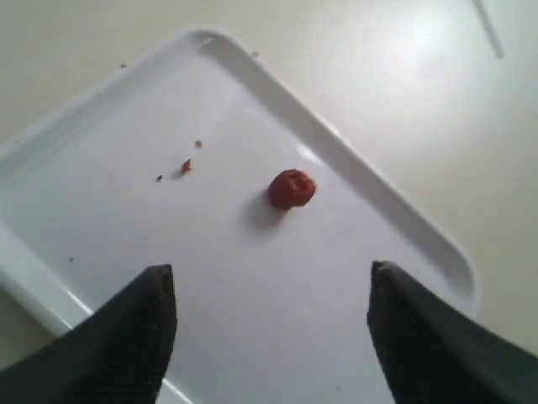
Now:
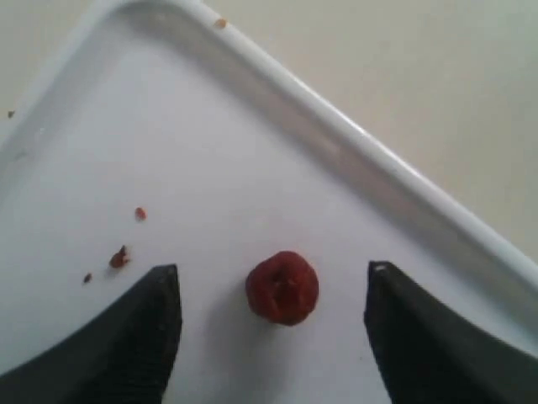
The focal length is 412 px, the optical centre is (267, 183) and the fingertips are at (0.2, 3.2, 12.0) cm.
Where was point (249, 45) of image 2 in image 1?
[270, 70]
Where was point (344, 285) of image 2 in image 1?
[325, 209]
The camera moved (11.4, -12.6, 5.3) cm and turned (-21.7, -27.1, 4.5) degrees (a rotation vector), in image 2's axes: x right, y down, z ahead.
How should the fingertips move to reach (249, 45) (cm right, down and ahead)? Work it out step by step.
In image 1: (270, 70)
Lens distortion: small
With the camera's turn undone = (270, 70) rotated by (21.7, 27.1, -4.5) degrees = (489, -173)
Disparity in x = 489 - 249 = 240 px
Pixels from centre = 489 - 267 = 222 px
Depth = (focal length × move right - pixels from centre × move ahead) / disparity = (412 × 11.4 - 222 × 5.3) / 240 = (4696.8 - 1176.6) / 240 = 3520.2 / 240 = 14.7 cm
Right of the camera = (x - centre x) × depth / focal length = (249 - 267) × 14.7 / 412 = -0.6 cm
Down from the camera = (y - centre y) × depth / focal length = (45 - 183) × 14.7 / 412 = -4.9 cm
From the fingertips = (right, down, depth) - fingertips = (-0.6, -4.9, 14.7) - (0.2, 3.2, 12.0) = (-0.8, -8.1, 2.7) cm
Is that point where the fingertips would close? no
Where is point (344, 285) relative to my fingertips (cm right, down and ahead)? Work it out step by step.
In image 1: (325, 209)
Lens distortion: small
With the camera's turn undone = (325, 209) rotated by (21.7, 27.1, -4.5) degrees = (566, 17)
Disparity in y = 17 - 285 = -268 px
Pixels from centre = 17 - 183 = -166 px
Depth = (focal length × move down - pixels from centre × move ahead) / disparity = (412 × (-12.6) - (-166) × 5.3) / (-268) = (-5191.2 - (-879.8)) / (-268) = -4311.4 / (-268) = 16.1 cm
Right of the camera = (x - centre x) × depth / focal length = (344 - 267) × 16.1 / 412 = 3.0 cm
Down from the camera = (y - centre y) × depth / focal length = (285 - 183) × 16.1 / 412 = 4.0 cm
From the fingertips = (right, down, depth) - fingertips = (3.0, 4.0, 16.1) - (0.2, 3.2, 12.0) = (2.8, 0.8, 4.1) cm
Is that point where the fingertips would close? no
